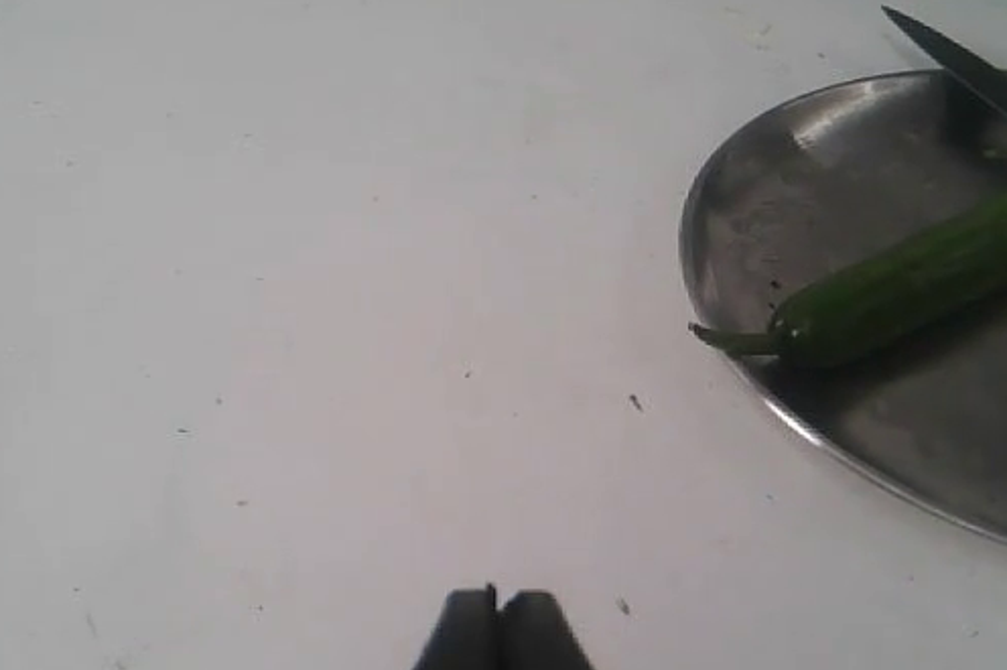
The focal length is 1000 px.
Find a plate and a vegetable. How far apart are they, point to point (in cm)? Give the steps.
Plate: at (999, 421), depth ≈ 31.6 cm
Vegetable: at (867, 305), depth ≈ 31.6 cm
Difference across the image ≈ 5.5 cm
Depth difference = 31.6 − 31.6 = 0.0 cm
Distance = √(difference across the image² + depth difference²) = √(5.5² + 0.0²) = 5.5 cm
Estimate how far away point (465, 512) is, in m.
0.295
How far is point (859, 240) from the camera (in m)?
0.385
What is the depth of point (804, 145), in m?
0.420
